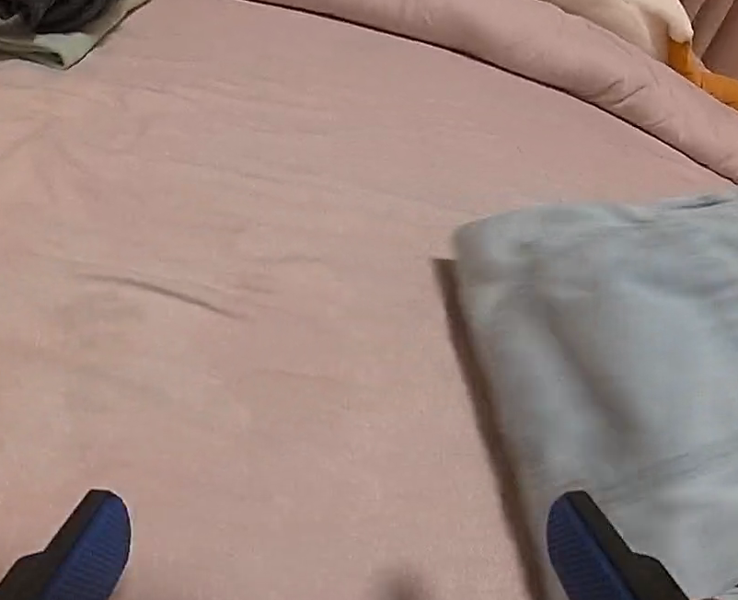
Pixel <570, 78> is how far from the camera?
around 58.1 centimeters

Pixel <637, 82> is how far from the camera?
around 59.8 centimeters

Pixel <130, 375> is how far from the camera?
around 17.0 centimeters

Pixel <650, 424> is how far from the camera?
around 15.6 centimeters

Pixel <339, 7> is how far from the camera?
around 50.4 centimeters

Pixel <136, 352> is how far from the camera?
around 17.7 centimeters

